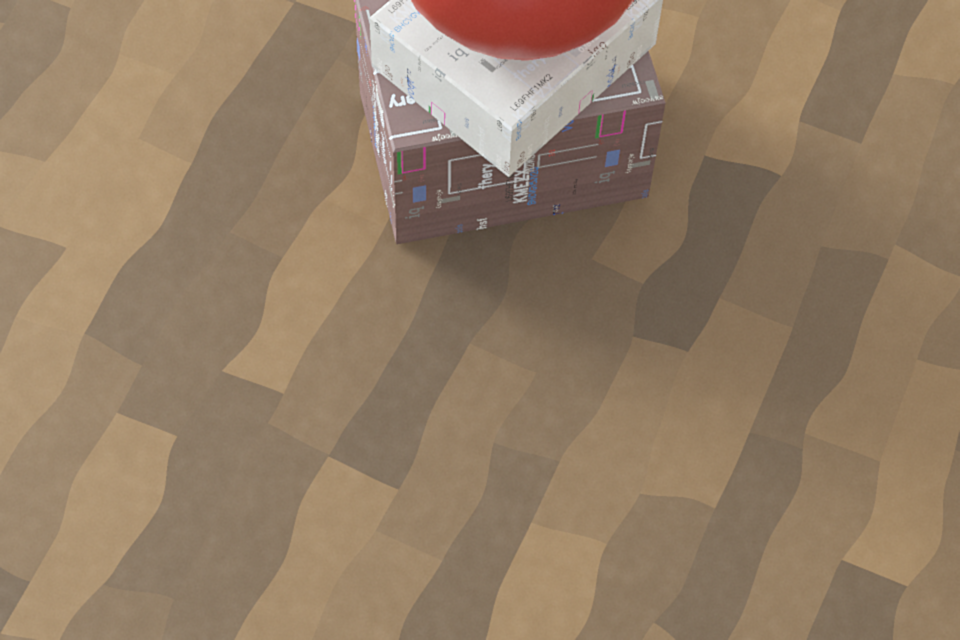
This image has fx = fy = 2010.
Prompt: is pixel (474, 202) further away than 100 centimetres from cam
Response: No.

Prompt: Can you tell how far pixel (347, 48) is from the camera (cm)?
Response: 70.5

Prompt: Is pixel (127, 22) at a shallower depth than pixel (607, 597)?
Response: No.

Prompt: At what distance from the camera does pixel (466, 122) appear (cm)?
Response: 60.8

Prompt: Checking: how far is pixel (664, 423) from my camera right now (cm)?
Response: 64.0

